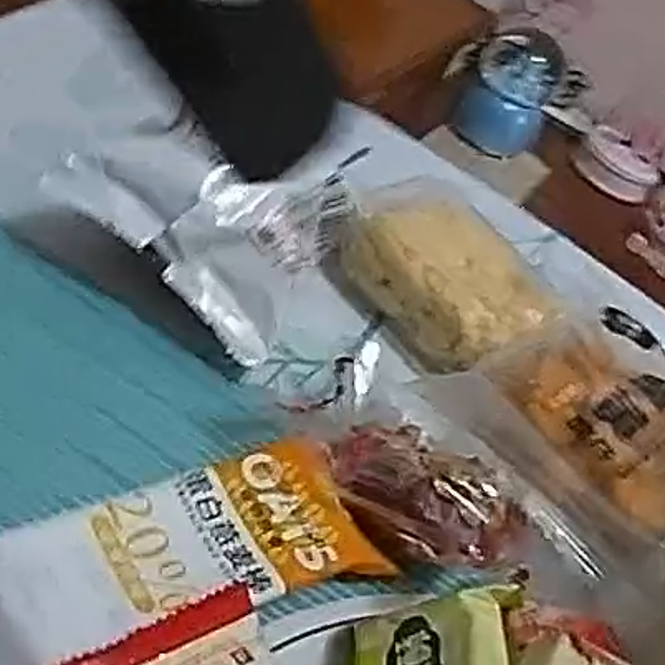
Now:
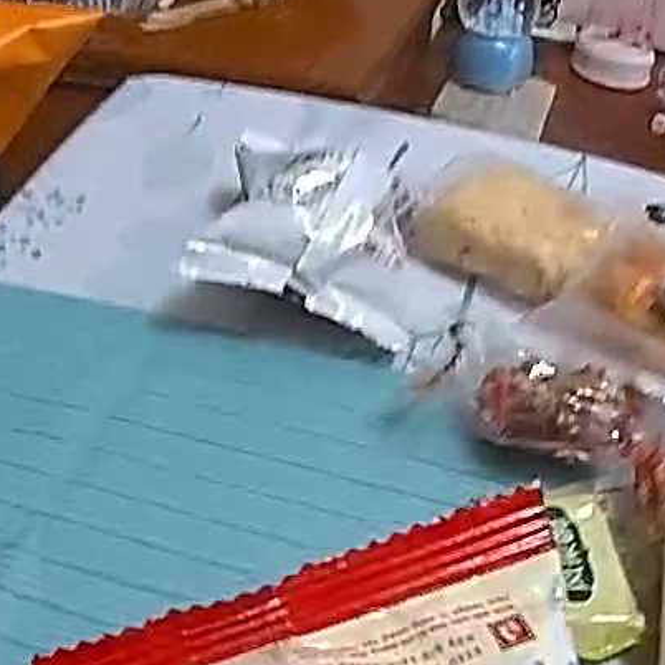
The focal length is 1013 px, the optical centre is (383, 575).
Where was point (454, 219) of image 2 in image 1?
[386, 242]
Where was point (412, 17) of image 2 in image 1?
[434, 47]
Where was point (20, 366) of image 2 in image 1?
out of view
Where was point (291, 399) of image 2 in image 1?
[117, 377]
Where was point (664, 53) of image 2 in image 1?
out of view
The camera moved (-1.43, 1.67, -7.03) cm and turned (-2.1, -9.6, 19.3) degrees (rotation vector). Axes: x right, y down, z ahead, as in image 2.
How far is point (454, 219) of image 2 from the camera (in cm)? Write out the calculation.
Match in image 1: (386, 242)
Lens distortion: too large to triangulate
Estimated depth ≈ 40.9 cm
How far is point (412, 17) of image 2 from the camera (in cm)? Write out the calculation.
Match in image 1: (434, 47)
Lens distortion: too large to triangulate
Estimated depth ≈ 97.4 cm
